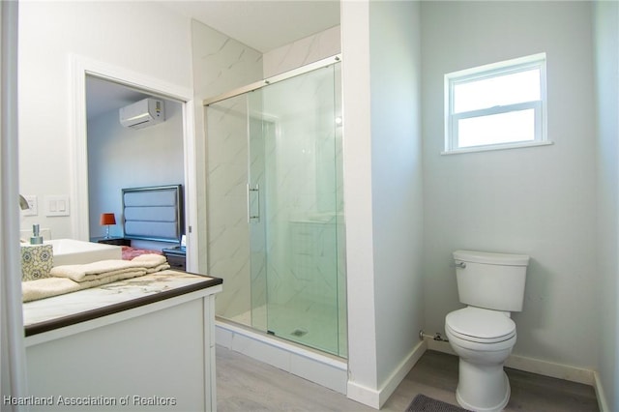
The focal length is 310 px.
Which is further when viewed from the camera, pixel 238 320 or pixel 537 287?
pixel 238 320

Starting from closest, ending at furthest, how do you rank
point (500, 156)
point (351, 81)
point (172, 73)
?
point (351, 81) → point (500, 156) → point (172, 73)

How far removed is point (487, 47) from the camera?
2.12 metres

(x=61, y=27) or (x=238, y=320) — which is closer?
(x=61, y=27)

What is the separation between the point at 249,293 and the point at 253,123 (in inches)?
62.6

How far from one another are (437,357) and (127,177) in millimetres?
4657

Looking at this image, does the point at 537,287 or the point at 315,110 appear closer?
the point at 537,287

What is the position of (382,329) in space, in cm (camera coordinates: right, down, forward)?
(41, 69, 173)

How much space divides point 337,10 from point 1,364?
2.86 meters

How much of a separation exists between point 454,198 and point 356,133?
3.32ft

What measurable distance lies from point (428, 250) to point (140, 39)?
8.62ft

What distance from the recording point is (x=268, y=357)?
2174 millimetres

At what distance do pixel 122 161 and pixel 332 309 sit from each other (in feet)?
13.6

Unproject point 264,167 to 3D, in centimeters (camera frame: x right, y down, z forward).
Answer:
(-39, -33, 272)

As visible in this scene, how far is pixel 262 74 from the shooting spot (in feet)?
10.7

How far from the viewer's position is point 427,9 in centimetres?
234

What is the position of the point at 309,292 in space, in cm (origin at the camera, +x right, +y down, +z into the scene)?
(0, 70, 251)

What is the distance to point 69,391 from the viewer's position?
2.54 feet

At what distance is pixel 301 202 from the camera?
2.58 meters

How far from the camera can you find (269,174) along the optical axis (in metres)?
2.71

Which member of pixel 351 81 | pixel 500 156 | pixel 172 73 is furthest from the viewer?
pixel 172 73

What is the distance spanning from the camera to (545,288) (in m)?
1.97

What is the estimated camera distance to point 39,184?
1.83 meters
